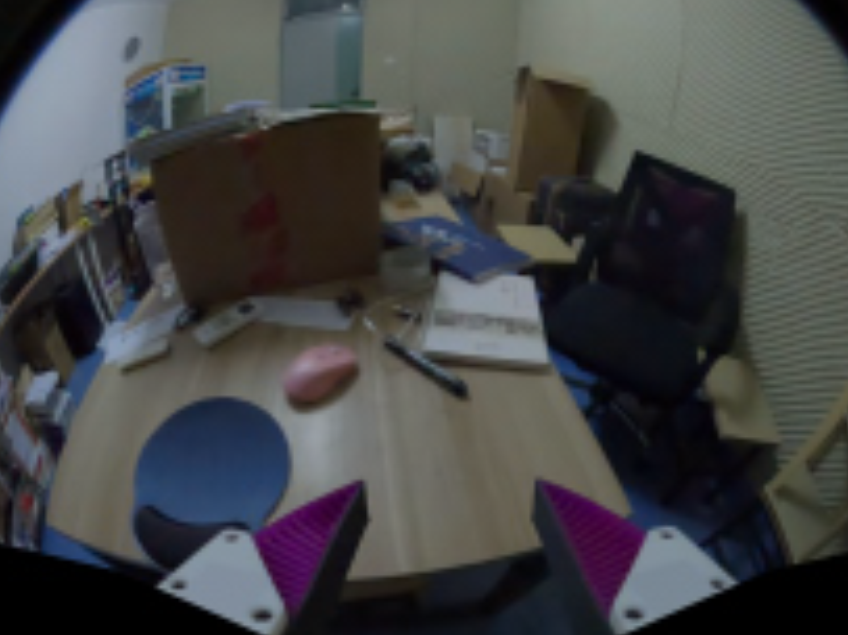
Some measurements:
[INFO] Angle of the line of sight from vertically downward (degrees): 53 deg
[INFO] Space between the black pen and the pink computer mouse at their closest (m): 0.053 m
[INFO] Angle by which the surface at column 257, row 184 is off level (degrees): 88 deg
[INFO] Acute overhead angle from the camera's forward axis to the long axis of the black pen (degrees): 44 deg
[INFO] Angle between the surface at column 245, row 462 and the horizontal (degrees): 1 deg
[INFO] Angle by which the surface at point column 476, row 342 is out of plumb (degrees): 89 deg
